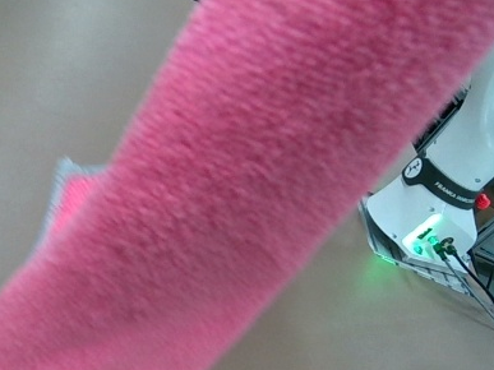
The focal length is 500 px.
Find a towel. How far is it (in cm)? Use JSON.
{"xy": [319, 52], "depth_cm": 15.9}
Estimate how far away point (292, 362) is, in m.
0.579
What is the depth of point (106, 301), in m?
0.219
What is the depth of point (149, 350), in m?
0.233
